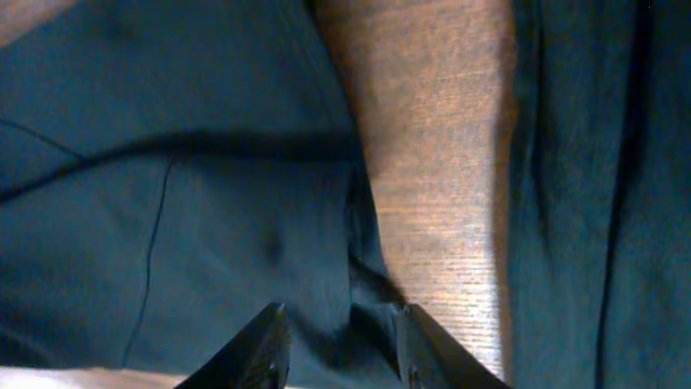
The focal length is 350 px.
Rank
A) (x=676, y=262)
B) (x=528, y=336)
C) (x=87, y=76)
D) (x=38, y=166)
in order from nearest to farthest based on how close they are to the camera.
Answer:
(x=676, y=262)
(x=528, y=336)
(x=87, y=76)
(x=38, y=166)

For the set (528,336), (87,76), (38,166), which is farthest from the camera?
(38,166)

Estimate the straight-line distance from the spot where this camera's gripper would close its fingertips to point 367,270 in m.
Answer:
0.046

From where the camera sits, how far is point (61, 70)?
0.152 metres

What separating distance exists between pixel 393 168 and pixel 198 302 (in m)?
0.117

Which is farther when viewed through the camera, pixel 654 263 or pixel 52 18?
pixel 52 18

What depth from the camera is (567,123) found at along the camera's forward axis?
3.97 inches

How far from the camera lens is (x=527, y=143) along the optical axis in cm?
10.8

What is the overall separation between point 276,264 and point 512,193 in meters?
0.095

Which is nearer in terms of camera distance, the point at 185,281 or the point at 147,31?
the point at 147,31

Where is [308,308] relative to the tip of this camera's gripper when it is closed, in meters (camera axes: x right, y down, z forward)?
(-0.014, 0.014, 0.054)

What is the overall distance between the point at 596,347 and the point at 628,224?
4.7cm

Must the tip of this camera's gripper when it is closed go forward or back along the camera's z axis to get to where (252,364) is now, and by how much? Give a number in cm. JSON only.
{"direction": "back", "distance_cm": 3.0}

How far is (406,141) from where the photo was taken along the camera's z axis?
0.402 ft

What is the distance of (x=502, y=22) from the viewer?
10.4cm

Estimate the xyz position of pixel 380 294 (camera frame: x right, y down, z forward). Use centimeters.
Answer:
(1.5, 4.0, 14.0)

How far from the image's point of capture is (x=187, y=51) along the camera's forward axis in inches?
5.25

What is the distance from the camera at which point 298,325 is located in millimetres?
152

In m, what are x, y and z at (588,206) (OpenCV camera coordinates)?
(0.076, 0.004, 0.107)

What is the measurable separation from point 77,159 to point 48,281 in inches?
3.33

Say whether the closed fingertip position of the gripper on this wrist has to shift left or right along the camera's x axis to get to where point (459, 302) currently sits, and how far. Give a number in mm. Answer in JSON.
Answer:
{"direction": "right", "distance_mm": 45}

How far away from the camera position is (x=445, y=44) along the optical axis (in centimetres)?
11.0

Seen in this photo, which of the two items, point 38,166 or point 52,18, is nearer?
point 52,18

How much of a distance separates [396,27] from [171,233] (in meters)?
0.130

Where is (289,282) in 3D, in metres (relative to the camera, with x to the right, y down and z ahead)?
(-0.022, 0.038, 0.148)

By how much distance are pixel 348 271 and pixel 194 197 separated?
0.239 feet

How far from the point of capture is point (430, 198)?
12.6cm
